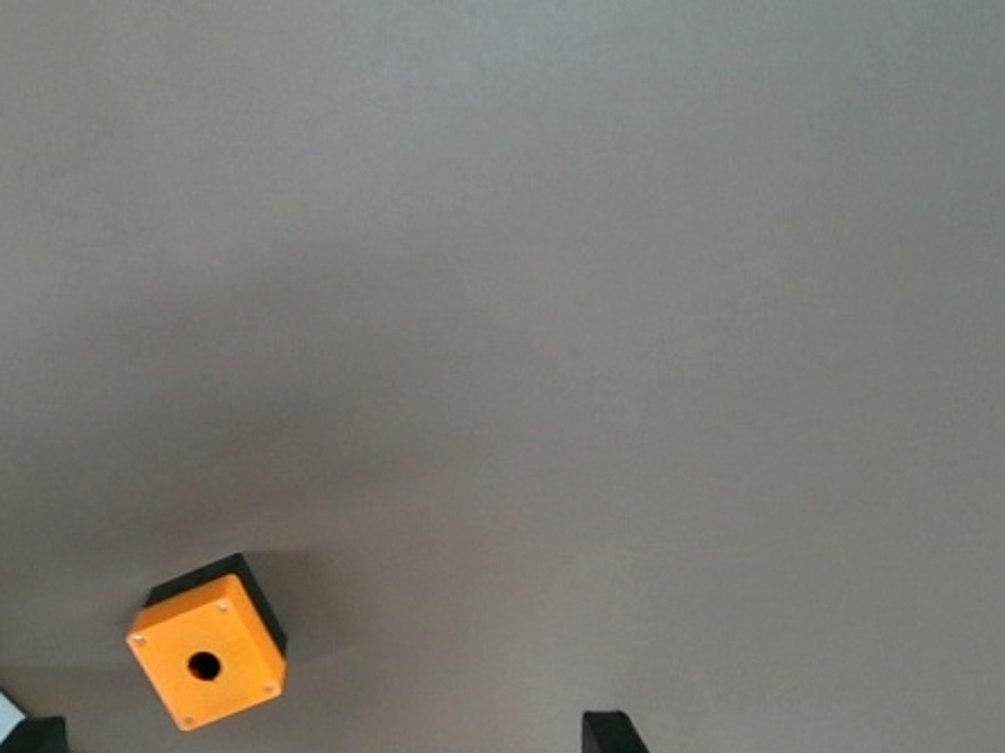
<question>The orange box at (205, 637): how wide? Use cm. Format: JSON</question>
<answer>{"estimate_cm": 8.8}</answer>
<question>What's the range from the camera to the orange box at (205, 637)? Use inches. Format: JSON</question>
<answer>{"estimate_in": 21.3}</answer>
